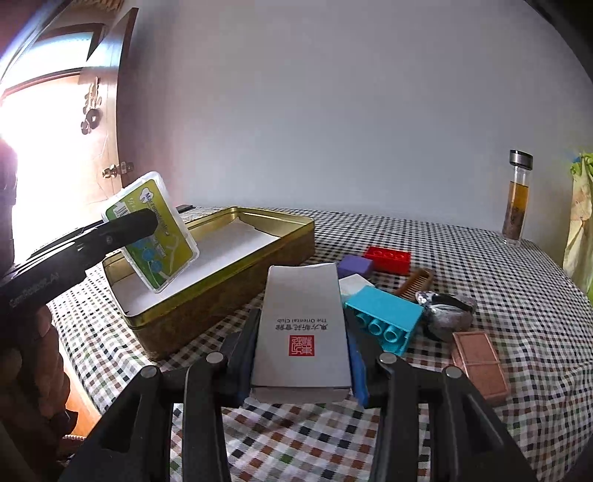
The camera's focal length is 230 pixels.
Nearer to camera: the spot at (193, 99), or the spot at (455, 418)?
The spot at (455, 418).
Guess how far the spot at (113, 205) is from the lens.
About 0.123m.
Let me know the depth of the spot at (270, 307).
About 0.112m.
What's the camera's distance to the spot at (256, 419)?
About 0.122m.
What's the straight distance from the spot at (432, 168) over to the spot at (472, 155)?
About 0.113m.
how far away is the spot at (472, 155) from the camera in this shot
About 0.374m.
